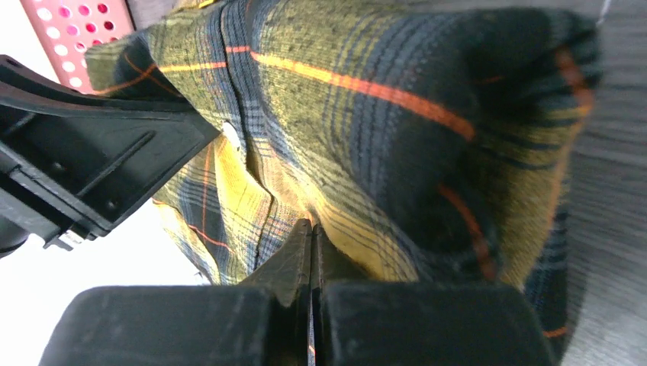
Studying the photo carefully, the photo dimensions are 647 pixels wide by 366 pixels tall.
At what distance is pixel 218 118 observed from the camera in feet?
0.493

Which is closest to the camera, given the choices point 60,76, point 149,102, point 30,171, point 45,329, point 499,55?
point 499,55

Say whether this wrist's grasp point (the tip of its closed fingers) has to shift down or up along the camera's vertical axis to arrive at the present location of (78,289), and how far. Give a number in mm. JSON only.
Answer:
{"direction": "down", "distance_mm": 173}

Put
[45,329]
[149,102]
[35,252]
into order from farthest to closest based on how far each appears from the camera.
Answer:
[45,329] > [35,252] > [149,102]

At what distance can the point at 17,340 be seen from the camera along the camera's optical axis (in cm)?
57.5

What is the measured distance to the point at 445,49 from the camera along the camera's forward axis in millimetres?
63

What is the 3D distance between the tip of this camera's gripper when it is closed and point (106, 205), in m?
0.113

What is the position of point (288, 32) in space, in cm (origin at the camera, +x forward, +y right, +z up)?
(9.1, -0.9, 4.3)

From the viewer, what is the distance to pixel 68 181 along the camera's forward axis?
0.531ft

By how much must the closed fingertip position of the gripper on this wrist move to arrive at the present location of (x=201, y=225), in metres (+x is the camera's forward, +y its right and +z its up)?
(0.086, -0.082, -0.009)

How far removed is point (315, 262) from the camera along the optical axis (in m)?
0.099

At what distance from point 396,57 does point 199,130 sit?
0.468 feet

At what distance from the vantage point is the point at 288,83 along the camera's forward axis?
94 millimetres

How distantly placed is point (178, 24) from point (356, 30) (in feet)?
0.350

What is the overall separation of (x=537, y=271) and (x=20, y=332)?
0.793 meters

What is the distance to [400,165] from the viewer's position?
75 mm

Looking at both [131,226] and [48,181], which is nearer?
[48,181]

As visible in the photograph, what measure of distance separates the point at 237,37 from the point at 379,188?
0.079 meters

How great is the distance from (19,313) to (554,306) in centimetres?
77.1

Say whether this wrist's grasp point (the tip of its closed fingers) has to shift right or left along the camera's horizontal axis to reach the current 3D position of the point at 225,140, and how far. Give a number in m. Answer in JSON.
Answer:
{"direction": "left", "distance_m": 0.049}

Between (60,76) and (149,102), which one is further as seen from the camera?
(60,76)

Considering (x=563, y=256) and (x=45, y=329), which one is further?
(x=45, y=329)

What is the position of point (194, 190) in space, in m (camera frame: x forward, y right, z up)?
(0.231, -0.088, -0.002)

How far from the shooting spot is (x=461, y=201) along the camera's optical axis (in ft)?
0.255

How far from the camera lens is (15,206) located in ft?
0.504

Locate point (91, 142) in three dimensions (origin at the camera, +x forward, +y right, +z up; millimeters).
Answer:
(165, -115, 23)

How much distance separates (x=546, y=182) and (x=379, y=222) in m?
0.041
